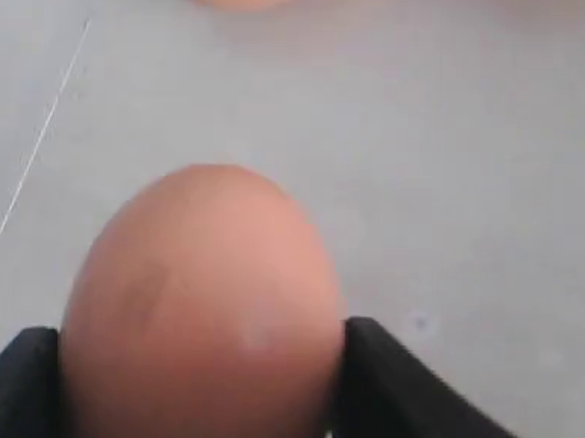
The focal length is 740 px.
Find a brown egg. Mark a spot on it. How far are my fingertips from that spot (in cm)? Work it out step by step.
Where the fingertips would meet: pixel (196, 381), depth ≈ 12.0 cm
Brown egg: pixel (205, 329), depth ≈ 9.2 cm
Ahead = object depth - fingertip depth = 9.2 - 12.0 = -2.8 cm
Right of the fingertips ≈ 0.1 cm
Down from the fingertips ≈ -1.4 cm
Straight-line distance = sqrt(ahead^2 + right^2 + down^2) = sqrt((-2.8)^2 + 0.1^2 + (-1.4)^2) = 3.1 cm
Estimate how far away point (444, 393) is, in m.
0.09
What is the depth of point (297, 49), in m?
0.21
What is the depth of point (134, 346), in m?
0.09
